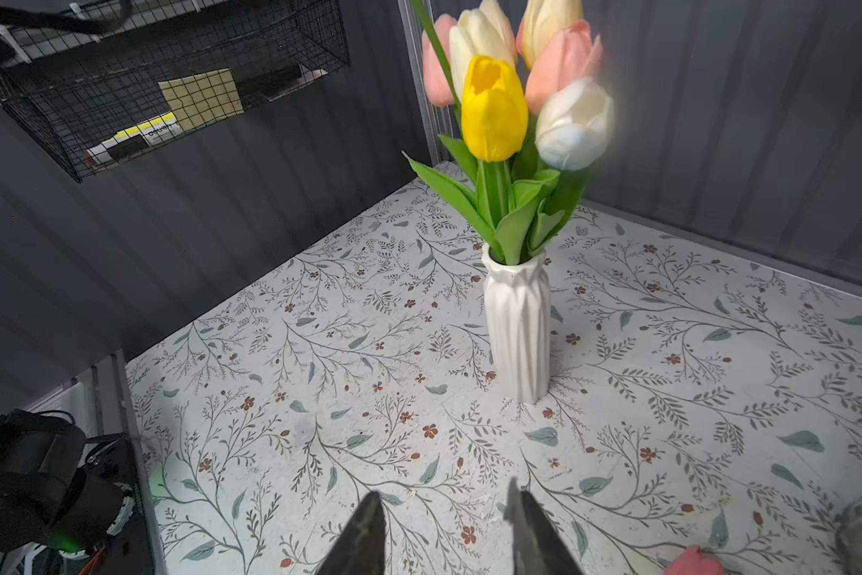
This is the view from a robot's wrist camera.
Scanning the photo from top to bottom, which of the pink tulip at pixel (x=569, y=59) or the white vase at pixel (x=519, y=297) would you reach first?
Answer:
the pink tulip
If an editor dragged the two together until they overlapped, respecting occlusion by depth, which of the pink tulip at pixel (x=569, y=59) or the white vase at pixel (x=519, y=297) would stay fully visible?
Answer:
the pink tulip
